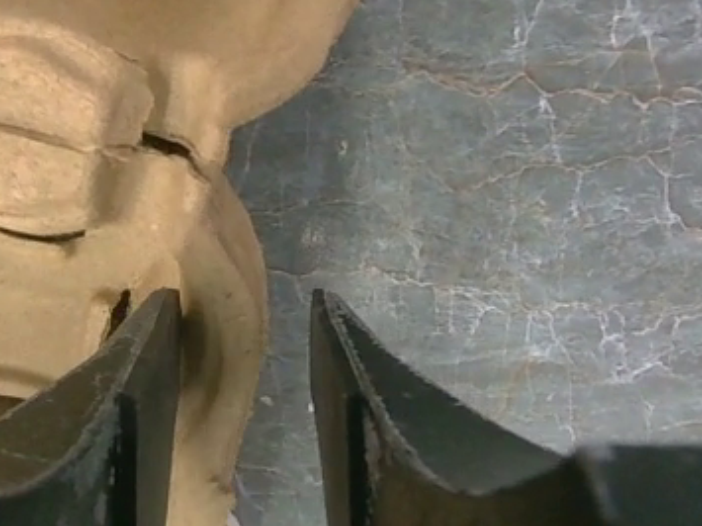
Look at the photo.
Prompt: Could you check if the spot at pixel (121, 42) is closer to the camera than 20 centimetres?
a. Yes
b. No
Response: a

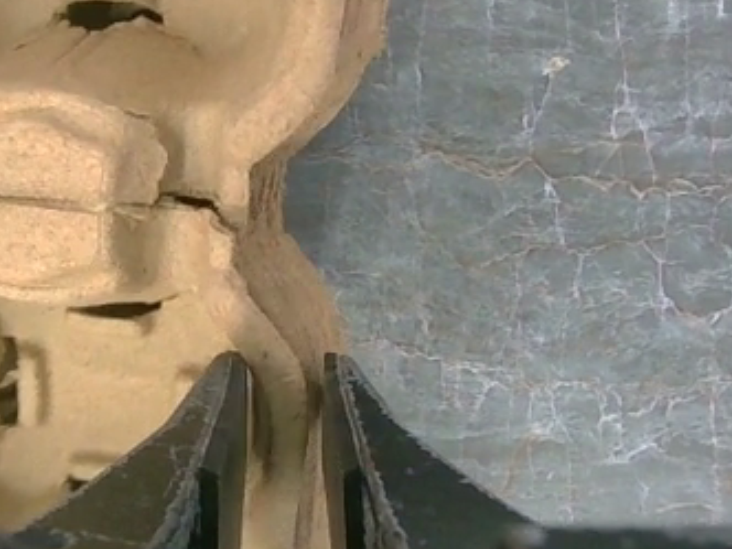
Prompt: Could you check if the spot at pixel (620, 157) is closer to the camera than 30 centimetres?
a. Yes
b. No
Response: a

